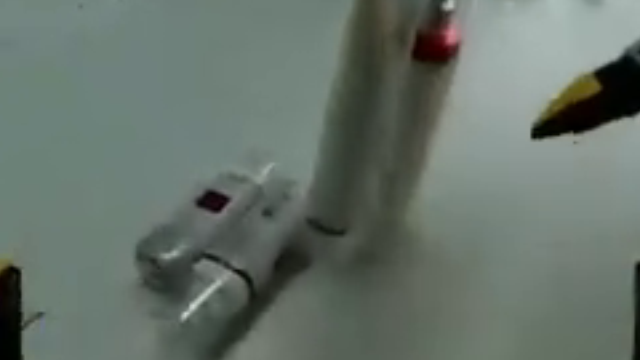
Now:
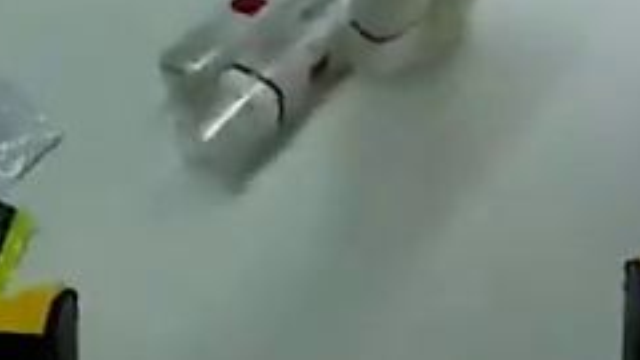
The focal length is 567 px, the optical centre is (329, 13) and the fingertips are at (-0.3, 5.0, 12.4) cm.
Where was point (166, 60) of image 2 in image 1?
[140, 250]
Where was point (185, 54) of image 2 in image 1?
[158, 245]
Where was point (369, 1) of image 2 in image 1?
[323, 199]
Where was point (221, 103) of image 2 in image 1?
[195, 288]
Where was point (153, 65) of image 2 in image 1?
[128, 254]
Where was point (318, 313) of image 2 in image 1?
out of view
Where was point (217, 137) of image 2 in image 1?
[192, 318]
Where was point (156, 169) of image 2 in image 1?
[132, 348]
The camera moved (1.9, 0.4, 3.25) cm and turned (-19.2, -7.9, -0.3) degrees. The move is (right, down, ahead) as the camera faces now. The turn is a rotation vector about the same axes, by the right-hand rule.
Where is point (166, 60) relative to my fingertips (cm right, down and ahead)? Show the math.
Same point in image 1: (140, 250)
Lens distortion: too large to triangulate
Estimated depth: about 25.1 cm
Right of the camera: about -7.4 cm
Down from the camera: about 2.1 cm
From the fingertips = (right, down, depth) - fingertips = (-7.4, 2.1, 25.1) - (-0.3, 5.0, 12.4) = (-7.1, -2.9, 12.7) cm
Between the fingers? no
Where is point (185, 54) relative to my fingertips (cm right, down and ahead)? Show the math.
Same point in image 1: (158, 245)
Lens distortion: too large to triangulate
Estimated depth: about 25.3 cm
Right of the camera: about -6.6 cm
Down from the camera: about 1.9 cm
From the fingertips = (right, down, depth) - fingertips = (-6.6, 1.9, 25.3) - (-0.3, 5.0, 12.4) = (-6.3, -3.1, 12.9) cm
Between the fingers? no
